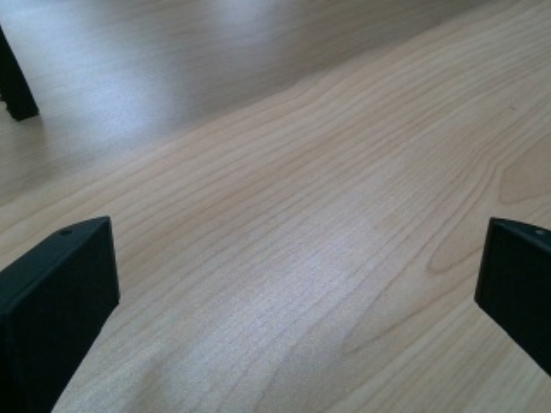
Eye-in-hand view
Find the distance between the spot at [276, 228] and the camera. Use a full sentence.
The spot at [276, 228] lies at roughly 167 mm from the camera.
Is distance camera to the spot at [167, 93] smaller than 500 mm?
yep
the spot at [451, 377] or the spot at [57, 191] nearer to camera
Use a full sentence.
Between the spot at [451, 377] and the spot at [57, 191], the one closer to the camera is the spot at [451, 377].
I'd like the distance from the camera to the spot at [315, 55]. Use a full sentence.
Judging by eye, the spot at [315, 55] is 268 mm from the camera.
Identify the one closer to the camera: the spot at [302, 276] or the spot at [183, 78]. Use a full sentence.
Of the spot at [302, 276] and the spot at [183, 78], nearest the camera position is the spot at [302, 276].
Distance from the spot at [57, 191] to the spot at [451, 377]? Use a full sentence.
Taking depth into account, the spot at [451, 377] and the spot at [57, 191] are 180 mm apart.
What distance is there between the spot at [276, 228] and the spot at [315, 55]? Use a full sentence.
The direct distance between the spot at [276, 228] and the spot at [315, 55] works out to 157 mm.
